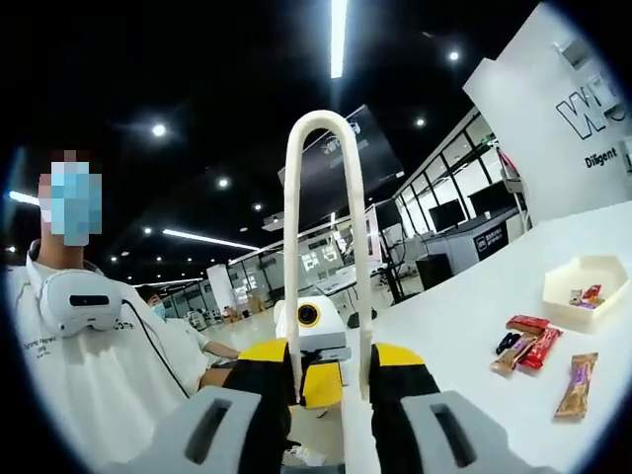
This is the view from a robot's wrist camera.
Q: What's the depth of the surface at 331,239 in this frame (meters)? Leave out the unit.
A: 4.250
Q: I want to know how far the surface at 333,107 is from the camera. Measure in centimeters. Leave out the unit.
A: 216.5
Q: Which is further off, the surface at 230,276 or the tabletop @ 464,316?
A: surface at 230,276
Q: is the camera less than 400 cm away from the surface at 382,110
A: yes
